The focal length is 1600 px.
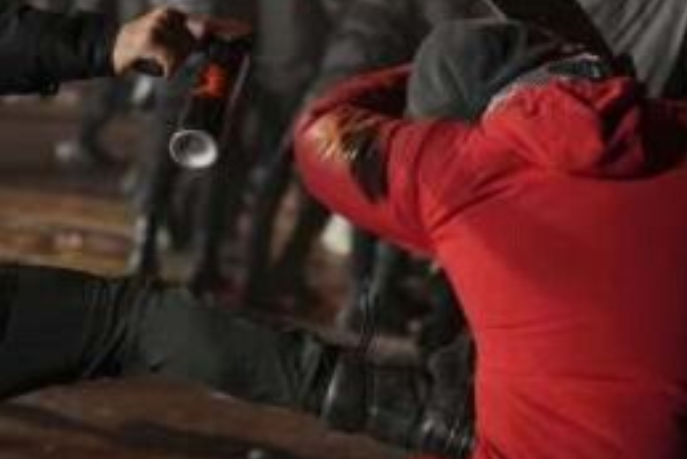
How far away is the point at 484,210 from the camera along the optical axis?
2.21m

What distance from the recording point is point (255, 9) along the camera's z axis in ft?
29.4

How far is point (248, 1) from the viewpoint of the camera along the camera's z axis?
8799 mm

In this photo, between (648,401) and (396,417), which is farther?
(396,417)

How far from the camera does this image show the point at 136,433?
6244 millimetres

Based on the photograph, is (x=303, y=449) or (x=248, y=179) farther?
(x=248, y=179)

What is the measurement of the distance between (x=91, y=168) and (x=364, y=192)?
395 inches

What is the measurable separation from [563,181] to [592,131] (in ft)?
0.26

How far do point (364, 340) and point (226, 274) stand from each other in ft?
21.0

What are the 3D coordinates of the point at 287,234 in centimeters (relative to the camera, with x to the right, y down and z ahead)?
(-34, 3, 970)

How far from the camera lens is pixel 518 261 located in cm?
217

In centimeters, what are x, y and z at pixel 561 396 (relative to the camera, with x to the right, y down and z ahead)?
(29, 22, 218)

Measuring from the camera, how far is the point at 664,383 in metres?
2.17

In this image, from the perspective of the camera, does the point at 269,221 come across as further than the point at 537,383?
Yes

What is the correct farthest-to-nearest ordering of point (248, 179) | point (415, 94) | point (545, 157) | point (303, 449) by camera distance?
point (248, 179) > point (303, 449) > point (415, 94) > point (545, 157)

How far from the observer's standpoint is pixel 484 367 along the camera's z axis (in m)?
2.28

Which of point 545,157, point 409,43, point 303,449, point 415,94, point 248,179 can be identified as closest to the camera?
point 545,157

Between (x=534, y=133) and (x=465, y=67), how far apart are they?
13.3 inches

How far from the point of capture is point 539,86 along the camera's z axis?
2288mm

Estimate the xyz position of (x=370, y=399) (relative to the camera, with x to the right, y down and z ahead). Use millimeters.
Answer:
(45, 293, 2768)

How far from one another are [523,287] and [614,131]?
24 cm

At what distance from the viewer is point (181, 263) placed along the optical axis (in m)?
9.45

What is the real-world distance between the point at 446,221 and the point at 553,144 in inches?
7.9
